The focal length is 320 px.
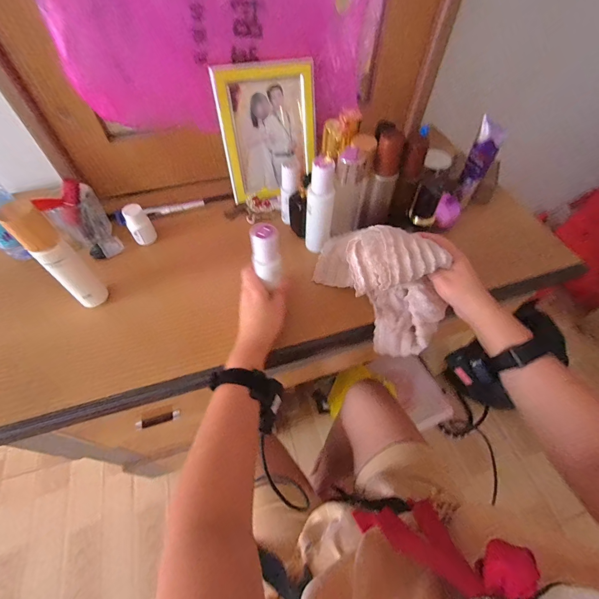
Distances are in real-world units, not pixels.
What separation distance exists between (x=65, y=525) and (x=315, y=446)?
774 mm

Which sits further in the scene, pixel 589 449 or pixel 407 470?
pixel 407 470

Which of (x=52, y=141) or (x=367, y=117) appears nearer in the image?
(x=52, y=141)

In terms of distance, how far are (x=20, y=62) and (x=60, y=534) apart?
117.1 cm

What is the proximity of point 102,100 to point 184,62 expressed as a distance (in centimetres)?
13.3

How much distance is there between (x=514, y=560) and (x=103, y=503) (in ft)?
3.76

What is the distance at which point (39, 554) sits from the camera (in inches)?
35.60

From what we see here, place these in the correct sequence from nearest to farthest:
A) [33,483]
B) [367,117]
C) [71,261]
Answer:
[71,261] < [367,117] < [33,483]

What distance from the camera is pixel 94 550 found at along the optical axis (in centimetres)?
89.4

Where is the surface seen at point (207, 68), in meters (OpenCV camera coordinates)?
(-0.145, -0.362, 0.494)

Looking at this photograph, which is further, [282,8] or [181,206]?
[181,206]

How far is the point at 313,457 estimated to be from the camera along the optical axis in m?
1.02

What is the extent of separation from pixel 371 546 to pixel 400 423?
37.2 centimetres

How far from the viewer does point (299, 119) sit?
57.2 centimetres

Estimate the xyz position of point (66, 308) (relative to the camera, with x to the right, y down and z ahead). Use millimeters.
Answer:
(-362, 13, 490)

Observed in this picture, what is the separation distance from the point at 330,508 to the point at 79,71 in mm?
694

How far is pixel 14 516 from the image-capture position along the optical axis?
37.75 inches

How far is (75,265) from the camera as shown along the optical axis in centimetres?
43.2

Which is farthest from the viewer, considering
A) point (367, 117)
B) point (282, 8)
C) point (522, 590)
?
point (367, 117)

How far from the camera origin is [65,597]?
84.4cm

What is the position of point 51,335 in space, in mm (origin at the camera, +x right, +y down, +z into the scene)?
(-371, 54, 472)

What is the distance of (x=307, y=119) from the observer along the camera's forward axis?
0.58 metres

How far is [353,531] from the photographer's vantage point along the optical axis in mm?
383
